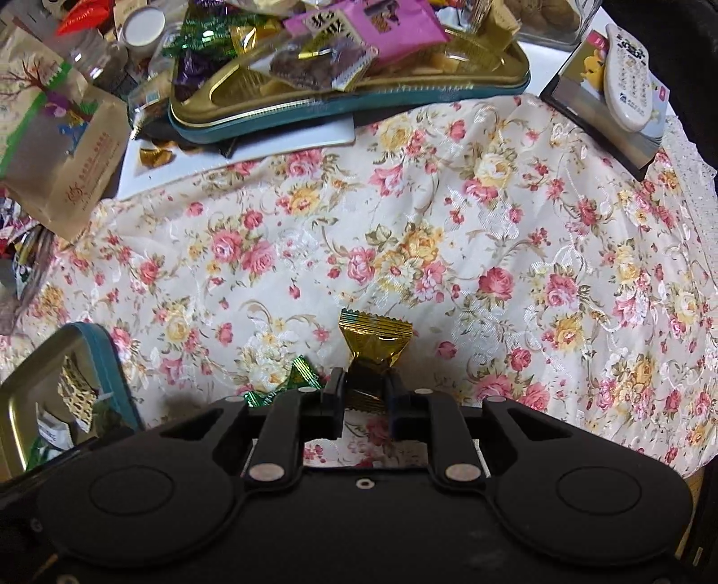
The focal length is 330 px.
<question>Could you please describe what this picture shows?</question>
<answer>A black two-jawed gripper is at a shiny gold wrapper on a cloth-covered table, with trays of wrapped items, packets and a white remote control around it.</answer>
<question>So how far away from us is the point at column 553, row 278 in this picture?</question>
<answer>218 millimeters or so.</answer>
<question>If you stretched a string from the gold-wrapped candy at column 374, row 338 straight to the point at column 521, row 395, how long would it be?</question>
<answer>136 millimeters or so.</answer>
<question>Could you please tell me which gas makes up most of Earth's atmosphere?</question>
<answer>Nitrogen makes up most of Earth's atmosphere.</answer>
<question>What depth does the camera see the gold-wrapped candy at column 374, row 338 at?</question>
<answer>Looks like 138 millimeters.</answer>
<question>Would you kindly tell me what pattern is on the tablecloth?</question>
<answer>The tablecloth has a floral pattern with pink and yellow roses.</answer>
